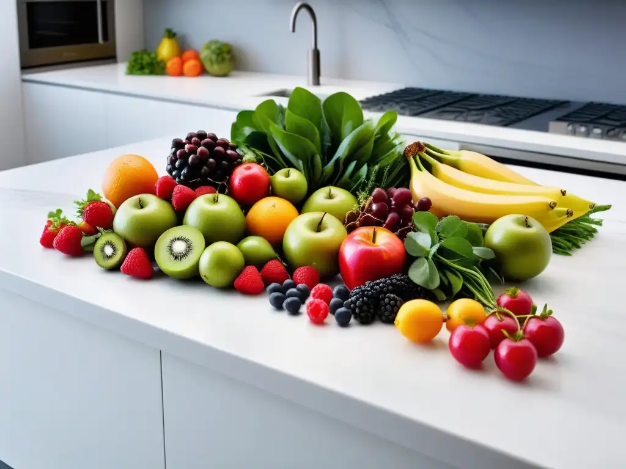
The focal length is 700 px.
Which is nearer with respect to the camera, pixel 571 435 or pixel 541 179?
pixel 571 435

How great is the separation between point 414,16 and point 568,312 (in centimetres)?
241

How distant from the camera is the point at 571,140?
223 centimetres

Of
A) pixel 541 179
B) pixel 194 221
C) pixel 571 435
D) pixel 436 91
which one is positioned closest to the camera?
pixel 571 435

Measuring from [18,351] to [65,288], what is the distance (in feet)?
0.86

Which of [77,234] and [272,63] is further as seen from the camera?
[272,63]

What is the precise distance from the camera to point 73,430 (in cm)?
120

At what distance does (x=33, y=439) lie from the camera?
4.23 ft

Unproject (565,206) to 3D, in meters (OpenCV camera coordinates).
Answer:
(0.47, -0.05, 1.29)

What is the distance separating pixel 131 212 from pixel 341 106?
0.48 meters

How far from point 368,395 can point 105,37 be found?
3552 millimetres

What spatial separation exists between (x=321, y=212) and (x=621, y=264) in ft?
1.76

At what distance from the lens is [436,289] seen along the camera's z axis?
1.04 m

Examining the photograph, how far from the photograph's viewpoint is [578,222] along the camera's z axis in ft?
4.43

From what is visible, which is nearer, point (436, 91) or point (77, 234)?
point (77, 234)

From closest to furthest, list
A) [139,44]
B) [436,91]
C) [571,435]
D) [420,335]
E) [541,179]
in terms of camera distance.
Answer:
[571,435] < [420,335] < [541,179] < [436,91] < [139,44]

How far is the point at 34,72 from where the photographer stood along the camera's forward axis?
348 cm

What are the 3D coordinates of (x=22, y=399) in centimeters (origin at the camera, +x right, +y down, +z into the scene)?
(-54, 31, 129)

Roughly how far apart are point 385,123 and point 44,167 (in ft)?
3.08

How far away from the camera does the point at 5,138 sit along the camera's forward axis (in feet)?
11.2

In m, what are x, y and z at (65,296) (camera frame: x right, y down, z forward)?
(-0.38, 0.09, 1.07)

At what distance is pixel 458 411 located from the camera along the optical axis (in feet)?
2.53

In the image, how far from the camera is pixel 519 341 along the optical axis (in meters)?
0.84
